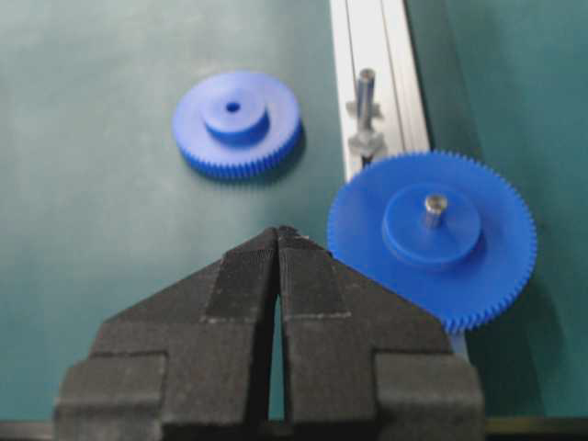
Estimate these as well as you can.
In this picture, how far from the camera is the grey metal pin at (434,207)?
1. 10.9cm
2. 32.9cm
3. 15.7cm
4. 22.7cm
2.
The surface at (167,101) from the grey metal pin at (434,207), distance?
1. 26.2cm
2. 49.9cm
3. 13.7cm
1.
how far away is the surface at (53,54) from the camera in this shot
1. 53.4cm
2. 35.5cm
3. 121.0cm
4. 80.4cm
1.
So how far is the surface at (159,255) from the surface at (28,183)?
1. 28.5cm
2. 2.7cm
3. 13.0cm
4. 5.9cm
3.
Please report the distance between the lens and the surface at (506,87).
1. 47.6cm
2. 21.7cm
1.
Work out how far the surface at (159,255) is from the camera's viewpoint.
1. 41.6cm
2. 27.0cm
1.
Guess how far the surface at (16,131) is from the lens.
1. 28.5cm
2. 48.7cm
2.
